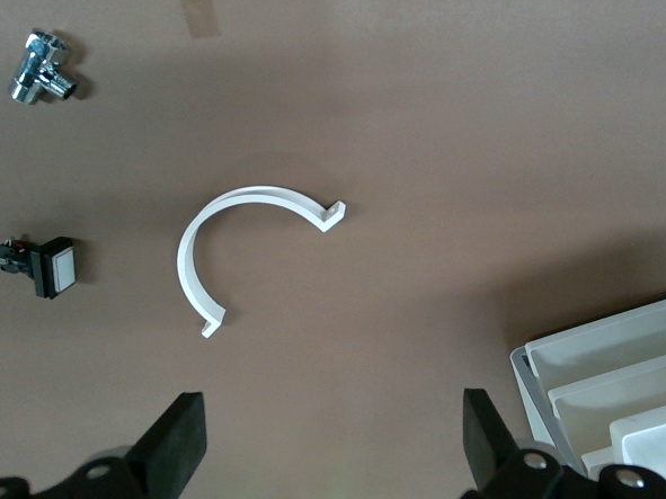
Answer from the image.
Question: my fingertips and the white curved strip, less than 13 centimetres apart? (Y/N)
Answer: N.

